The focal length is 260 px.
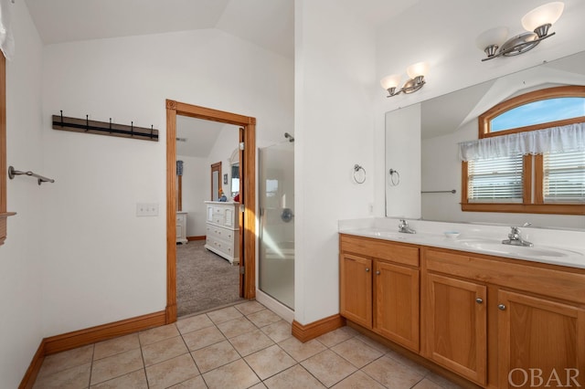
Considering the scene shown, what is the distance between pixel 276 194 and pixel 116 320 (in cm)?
182

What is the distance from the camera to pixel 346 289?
228 cm

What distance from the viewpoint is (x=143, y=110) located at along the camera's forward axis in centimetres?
231

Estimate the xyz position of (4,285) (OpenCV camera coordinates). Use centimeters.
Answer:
(-143, 45, 127)

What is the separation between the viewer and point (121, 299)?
86.9 inches

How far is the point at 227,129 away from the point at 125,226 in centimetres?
410

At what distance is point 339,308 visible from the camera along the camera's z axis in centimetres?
236

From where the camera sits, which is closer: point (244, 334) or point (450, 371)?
point (450, 371)

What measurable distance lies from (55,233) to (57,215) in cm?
13

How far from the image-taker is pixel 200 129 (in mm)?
5863

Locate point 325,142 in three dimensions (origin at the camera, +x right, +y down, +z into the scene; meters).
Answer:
(0.30, -0.46, 2.27)

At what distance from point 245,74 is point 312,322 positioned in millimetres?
2645

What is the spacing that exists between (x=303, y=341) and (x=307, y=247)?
768 millimetres

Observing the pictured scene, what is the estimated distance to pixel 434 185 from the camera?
2209 millimetres

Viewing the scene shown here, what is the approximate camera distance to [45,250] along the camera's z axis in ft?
6.34

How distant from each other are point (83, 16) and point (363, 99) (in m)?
2.33

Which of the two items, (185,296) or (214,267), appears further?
(214,267)

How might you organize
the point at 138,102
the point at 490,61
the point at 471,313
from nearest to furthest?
the point at 471,313 → the point at 490,61 → the point at 138,102

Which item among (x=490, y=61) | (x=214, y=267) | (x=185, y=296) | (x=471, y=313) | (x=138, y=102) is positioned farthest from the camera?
(x=214, y=267)

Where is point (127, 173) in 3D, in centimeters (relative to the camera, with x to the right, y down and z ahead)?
(-144, -18, 223)

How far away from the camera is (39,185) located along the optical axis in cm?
188

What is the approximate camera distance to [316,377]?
1693 millimetres

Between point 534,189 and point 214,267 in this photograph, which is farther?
point 214,267
